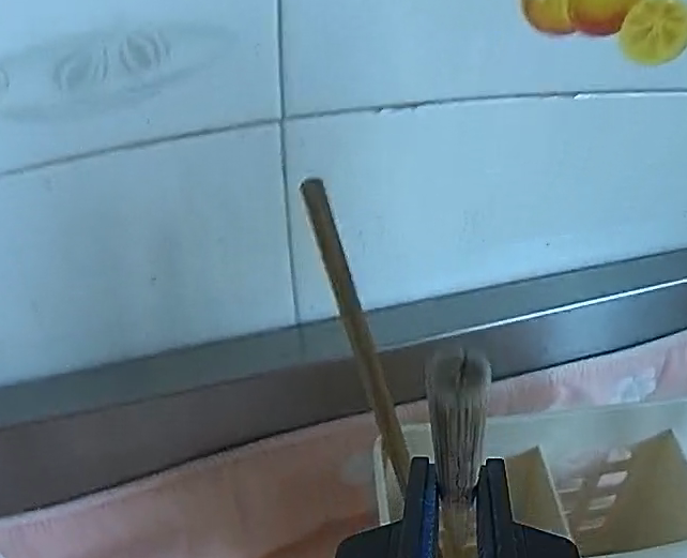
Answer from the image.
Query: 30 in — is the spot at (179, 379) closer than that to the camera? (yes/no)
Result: yes
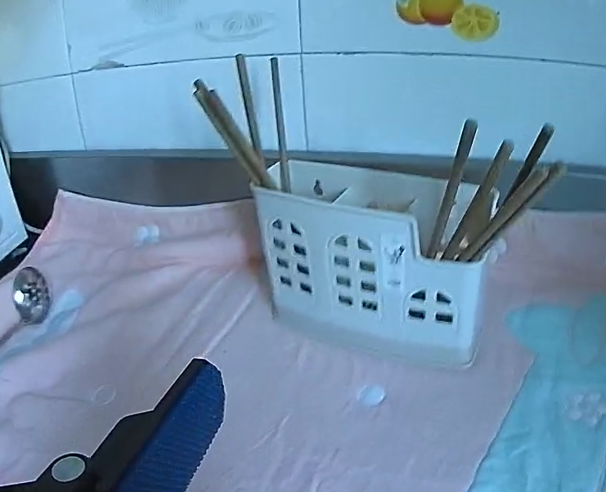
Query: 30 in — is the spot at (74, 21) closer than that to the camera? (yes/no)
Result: yes
